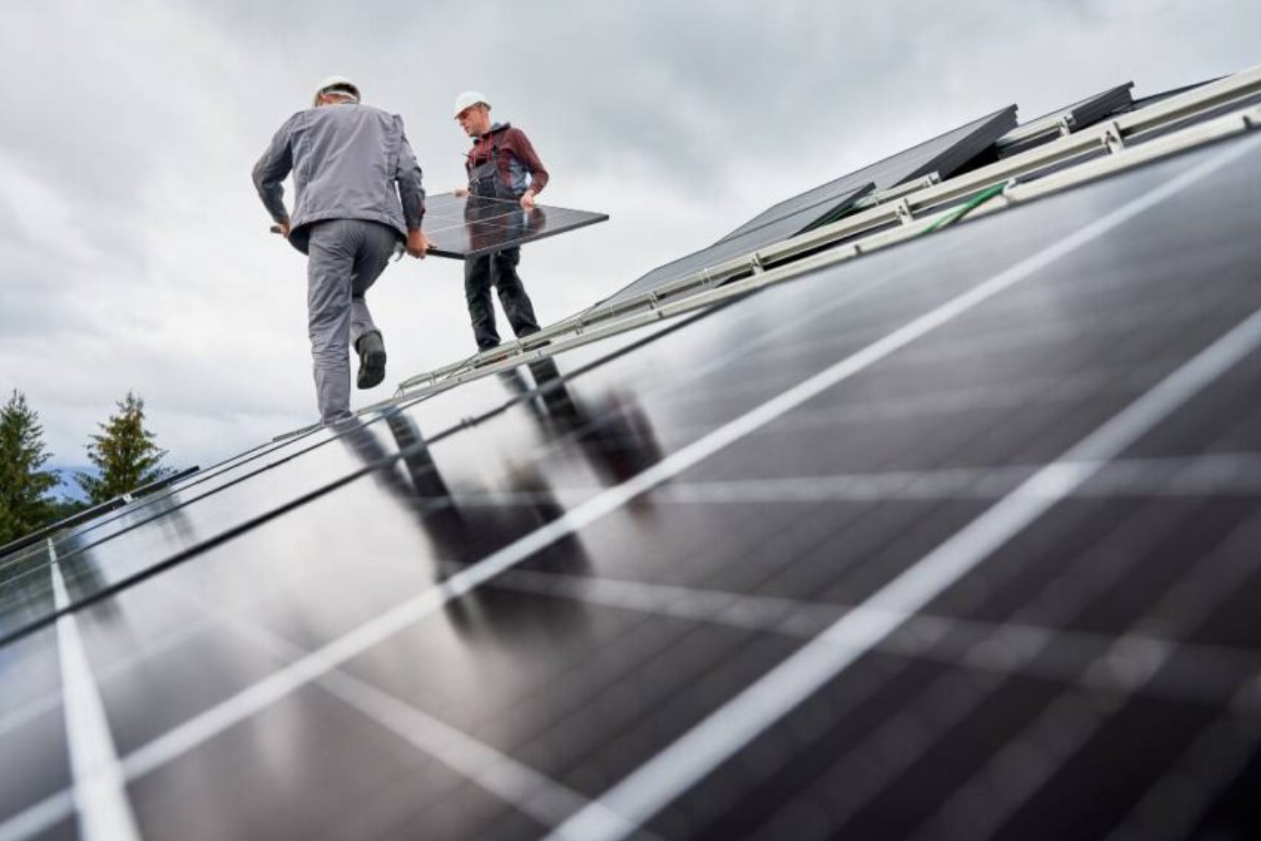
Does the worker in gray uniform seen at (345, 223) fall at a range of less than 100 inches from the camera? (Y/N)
N.

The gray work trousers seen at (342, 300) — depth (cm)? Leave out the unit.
466.9

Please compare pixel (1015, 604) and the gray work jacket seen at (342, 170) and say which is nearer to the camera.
pixel (1015, 604)

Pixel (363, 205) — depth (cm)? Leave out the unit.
469.1

